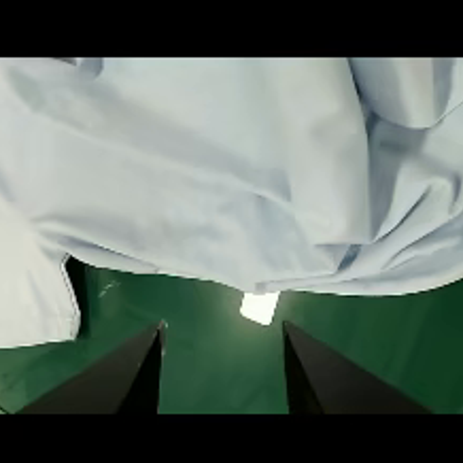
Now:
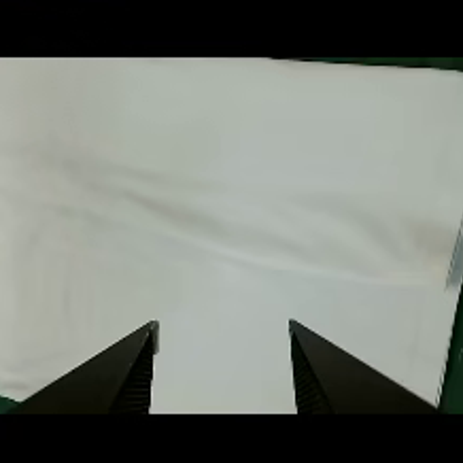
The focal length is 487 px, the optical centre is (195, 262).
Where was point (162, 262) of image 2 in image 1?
[278, 228]
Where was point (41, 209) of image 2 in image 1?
[133, 144]
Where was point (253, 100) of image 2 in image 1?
out of view
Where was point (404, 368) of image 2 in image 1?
out of view
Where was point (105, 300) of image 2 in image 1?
[198, 262]
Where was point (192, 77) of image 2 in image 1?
out of view
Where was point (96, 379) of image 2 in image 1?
on the gripper
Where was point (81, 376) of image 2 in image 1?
on the gripper
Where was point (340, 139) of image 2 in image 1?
out of view
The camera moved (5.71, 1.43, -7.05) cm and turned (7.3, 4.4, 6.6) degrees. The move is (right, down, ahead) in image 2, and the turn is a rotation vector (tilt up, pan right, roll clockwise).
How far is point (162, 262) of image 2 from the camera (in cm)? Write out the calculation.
Match in image 1: (278, 228)
Lens distortion: small
Corrected for the turn = (278, 228) rotated by (-7.3, -4.4, -6.6) degrees = (239, 283)
Disparity in x = 239 - 162 = 77 px
Pixels from centre = 239 - 195 = 44 px
Depth = (focal length * move right - pixels from centre * move ahead) / disparity = (487 * 5.71 - 44 * (-7.05)) / 77 = (2780.77 - (-310.2)) / 77 = 3090.97 / 77 = 40.1 cm
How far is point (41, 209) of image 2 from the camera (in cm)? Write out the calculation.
Match in image 1: (133, 144)
Lens distortion: small
Corrected for the turn = (133, 144) rotated by (-7.3, -4.4, -6.6) degrees = (87, 217)
Disparity in x = 87 - 41 = 46 px
Pixels from centre = 87 - 195 = -108 px
Depth = (focal length * move right - pixels from centre * move ahead) / disparity = (487 * 5.71 - (-108) * (-7.05)) / 46 = (2780.77 - 761.4) / 46 = 2019.37 / 46 = 43.9 cm
